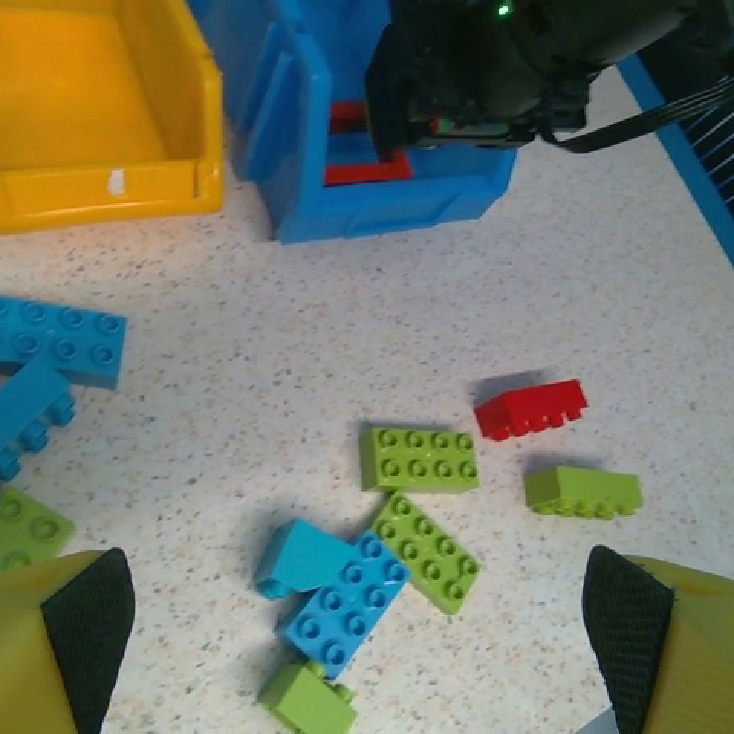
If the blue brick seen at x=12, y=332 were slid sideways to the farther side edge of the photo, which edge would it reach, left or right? Right
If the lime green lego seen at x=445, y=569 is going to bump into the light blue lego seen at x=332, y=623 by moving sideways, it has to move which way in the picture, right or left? Left
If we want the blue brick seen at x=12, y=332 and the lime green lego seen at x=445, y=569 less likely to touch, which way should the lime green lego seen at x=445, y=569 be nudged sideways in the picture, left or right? Right
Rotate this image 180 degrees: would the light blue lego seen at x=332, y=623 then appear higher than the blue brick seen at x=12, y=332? Yes
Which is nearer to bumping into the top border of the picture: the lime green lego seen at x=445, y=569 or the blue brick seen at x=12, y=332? The blue brick
